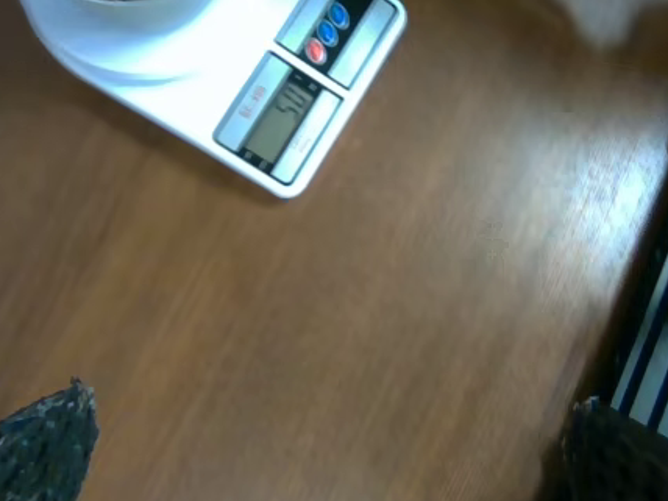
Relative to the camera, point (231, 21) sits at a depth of two hundred ninety-eight millimetres.
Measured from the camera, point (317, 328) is three hundred seventeen millimetres away.
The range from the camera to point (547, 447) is three hundred twenty millimetres.
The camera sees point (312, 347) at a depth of three hundred fifteen millimetres.
